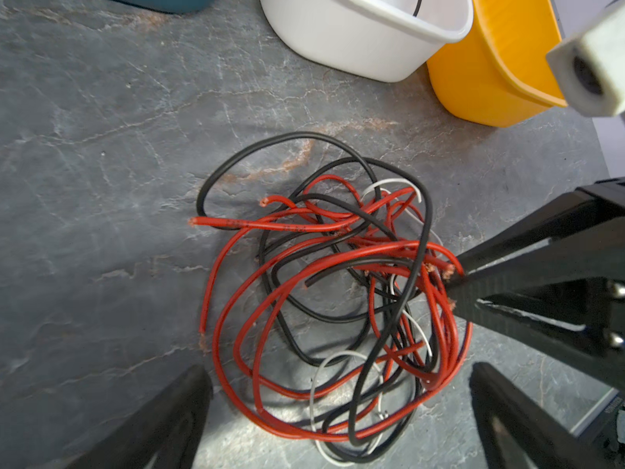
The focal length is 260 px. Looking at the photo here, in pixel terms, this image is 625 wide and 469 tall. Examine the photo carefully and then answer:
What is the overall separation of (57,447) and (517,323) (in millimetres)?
203

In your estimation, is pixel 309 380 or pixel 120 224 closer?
pixel 120 224

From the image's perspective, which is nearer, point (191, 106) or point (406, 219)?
point (191, 106)

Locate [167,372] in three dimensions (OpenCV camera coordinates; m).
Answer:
(-0.069, 0.062, 0.135)

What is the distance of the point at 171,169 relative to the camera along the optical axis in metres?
0.15

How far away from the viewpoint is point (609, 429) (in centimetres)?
26.5

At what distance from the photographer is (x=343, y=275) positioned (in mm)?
181

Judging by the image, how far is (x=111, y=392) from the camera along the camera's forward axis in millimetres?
126

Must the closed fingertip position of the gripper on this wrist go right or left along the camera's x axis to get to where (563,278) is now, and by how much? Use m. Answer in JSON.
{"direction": "right", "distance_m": 0.095}

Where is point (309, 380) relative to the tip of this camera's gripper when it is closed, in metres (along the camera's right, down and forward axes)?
(-0.008, 0.032, 0.065)

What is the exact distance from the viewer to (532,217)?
5.09 inches

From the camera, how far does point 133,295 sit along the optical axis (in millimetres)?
136

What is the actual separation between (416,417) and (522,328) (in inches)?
4.23

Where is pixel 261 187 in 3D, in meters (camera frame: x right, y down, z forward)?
(-0.031, -0.028, 0.171)

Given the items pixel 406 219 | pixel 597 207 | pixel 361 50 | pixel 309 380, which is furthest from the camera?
pixel 406 219

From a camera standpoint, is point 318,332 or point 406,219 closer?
point 318,332

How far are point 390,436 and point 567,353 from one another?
11.6 cm

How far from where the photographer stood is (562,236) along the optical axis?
122mm

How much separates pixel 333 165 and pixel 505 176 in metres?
0.24

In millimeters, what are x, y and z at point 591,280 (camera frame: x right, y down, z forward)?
(118, 18, 102)

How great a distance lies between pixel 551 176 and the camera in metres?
0.33

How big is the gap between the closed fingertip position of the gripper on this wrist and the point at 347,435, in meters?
0.05

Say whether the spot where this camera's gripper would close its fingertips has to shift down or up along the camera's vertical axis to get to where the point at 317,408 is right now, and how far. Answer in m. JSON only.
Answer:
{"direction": "down", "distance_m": 0.047}

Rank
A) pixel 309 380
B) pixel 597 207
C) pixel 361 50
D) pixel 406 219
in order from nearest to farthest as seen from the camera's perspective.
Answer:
pixel 597 207, pixel 309 380, pixel 361 50, pixel 406 219

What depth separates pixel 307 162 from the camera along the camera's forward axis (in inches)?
7.35

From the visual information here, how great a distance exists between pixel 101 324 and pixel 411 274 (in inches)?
5.55

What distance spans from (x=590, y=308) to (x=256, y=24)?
250mm
